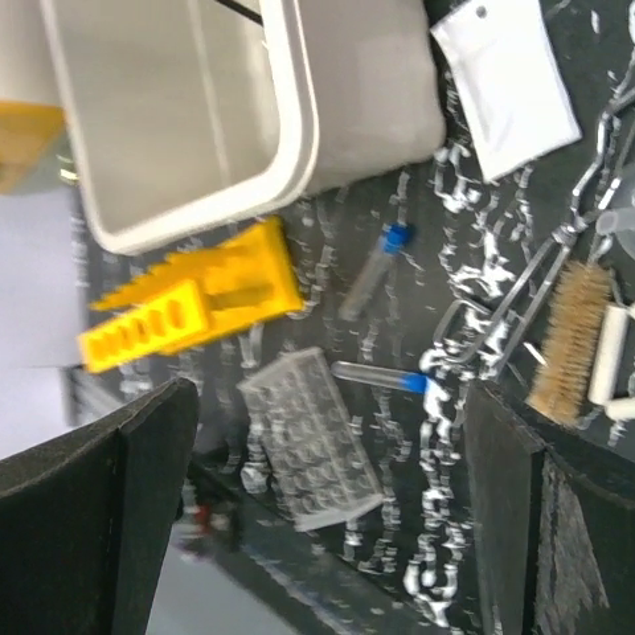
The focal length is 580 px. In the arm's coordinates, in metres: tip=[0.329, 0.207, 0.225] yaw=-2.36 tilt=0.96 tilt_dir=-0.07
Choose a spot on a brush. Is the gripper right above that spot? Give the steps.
Brush: at (581, 300)
Spot straight below the gripper: (602, 296)
Gap right in the picture ≈ -0.010 m
Gap up in the picture ≈ -0.003 m
Picture right, in the arm's axes = (cos(yaw), sin(yaw)) = (cos(-2.36), sin(-2.36)) = (-0.710, -0.704)
Picture up, in the arm's axes = (-sin(yaw), cos(yaw)) = (0.704, -0.710)
Move = gap right × picture right + gap up × picture up = -0.010 × (-0.710, -0.704) + (-0.003) × (0.704, -0.710) = (0.005, 0.009) m
Target = tip + move = (0.329, 0.207) + (0.005, 0.009) = (0.334, 0.216) m
Distance to move = √(0.005² + 0.009²) = 0.010 m
Lined up (within 0.02 m)? 0.010 < 0.02, so yes
